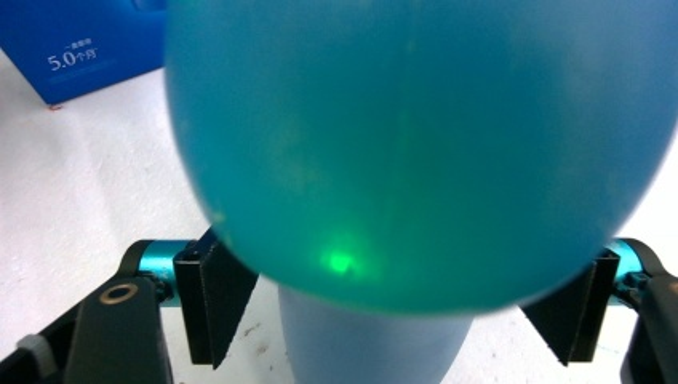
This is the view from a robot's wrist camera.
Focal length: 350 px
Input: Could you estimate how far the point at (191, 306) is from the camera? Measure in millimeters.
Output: 76 millimeters.
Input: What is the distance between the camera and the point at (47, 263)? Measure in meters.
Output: 0.187 meters.
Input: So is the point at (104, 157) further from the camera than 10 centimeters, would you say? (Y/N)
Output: Y.
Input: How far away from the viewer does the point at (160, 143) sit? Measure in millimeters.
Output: 246 millimeters.
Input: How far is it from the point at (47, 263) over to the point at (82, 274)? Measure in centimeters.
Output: 2.3 centimeters.
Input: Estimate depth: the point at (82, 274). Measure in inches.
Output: 7.2 inches.
